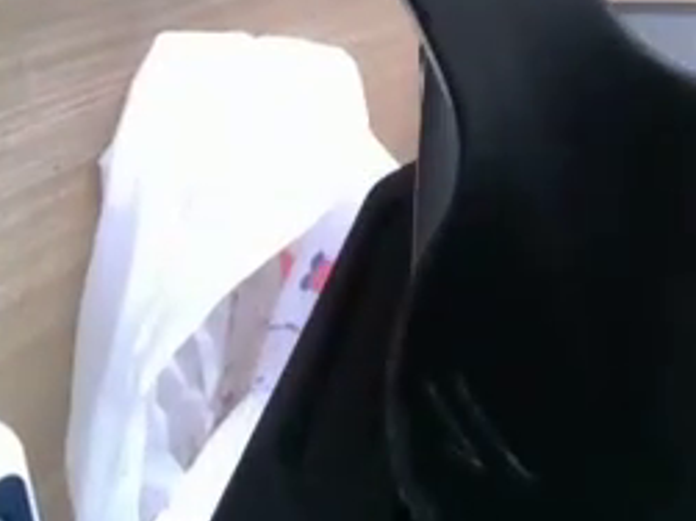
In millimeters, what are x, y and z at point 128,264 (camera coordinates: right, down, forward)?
(-88, 1, 397)

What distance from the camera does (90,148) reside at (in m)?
0.409

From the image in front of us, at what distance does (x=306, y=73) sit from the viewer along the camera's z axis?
0.405 metres

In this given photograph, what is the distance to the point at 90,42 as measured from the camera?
38.3 cm

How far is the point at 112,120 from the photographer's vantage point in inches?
16.31

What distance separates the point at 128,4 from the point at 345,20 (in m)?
0.219

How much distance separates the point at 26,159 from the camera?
37.7 cm

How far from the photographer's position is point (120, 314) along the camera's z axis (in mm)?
397

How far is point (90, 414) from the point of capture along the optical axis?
0.421 meters

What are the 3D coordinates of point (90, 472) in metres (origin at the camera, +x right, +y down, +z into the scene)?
(-0.111, 0.093, 0.425)

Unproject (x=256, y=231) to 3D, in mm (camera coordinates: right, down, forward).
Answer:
(-35, -12, 380)

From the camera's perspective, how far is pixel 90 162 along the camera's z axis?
0.413 meters

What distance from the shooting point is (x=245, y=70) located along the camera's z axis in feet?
1.272
